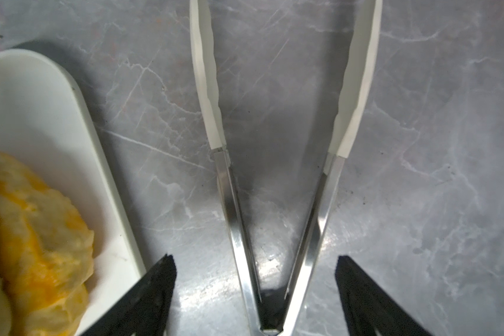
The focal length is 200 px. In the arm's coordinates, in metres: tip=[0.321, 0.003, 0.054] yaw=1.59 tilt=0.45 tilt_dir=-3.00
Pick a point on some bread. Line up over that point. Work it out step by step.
Bread: at (44, 235)
Spot straight below the gripper: (256, 229)
Offset right in the picture ≈ -0.107 m
Offset up in the picture ≈ 0.012 m (measured in the arm's xy plane; from this camera angle, the point appears below the landing spot)
Picture right, in the arm's axes = (cos(yaw), sin(yaw)) = (cos(1.59), sin(1.59)) = (-0.019, 1.000)
Picture up, in the arm's axes = (-sin(yaw), cos(yaw)) = (-1.000, -0.019)
Move = offset right × picture right + offset up × picture up = -0.107 × (-0.019, 1.000) + 0.012 × (-1.000, -0.019) = (-0.010, -0.107) m
Goal = tip + move = (0.321, 0.003) + (-0.010, -0.107) = (0.311, -0.104) m
Distance to move = √((-0.010)² + (-0.107)²) = 0.107 m
Lined up to begin with (within 0.02 m)? 0.107 ≥ 0.02, so no
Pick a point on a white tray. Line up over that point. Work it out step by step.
White tray: at (24, 114)
Spot straight below the gripper: (256, 229)
Offset right in the picture ≈ -0.153 m
Offset up in the picture ≈ 0.075 m
Picture right, in the arm's axes = (cos(yaw), sin(yaw)) = (cos(1.59), sin(1.59)) = (-0.019, 1.000)
Picture up, in the arm's axes = (-sin(yaw), cos(yaw)) = (-1.000, -0.019)
Move = offset right × picture right + offset up × picture up = -0.153 × (-0.019, 1.000) + 0.075 × (-1.000, -0.019) = (-0.072, -0.154) m
Goal = tip + move = (0.321, 0.003) + (-0.072, -0.154) = (0.249, -0.151) m
Distance to move = √((-0.072)² + (-0.154)²) = 0.170 m
Lined up to begin with (within 0.02 m)? 0.170 ≥ 0.02, so no
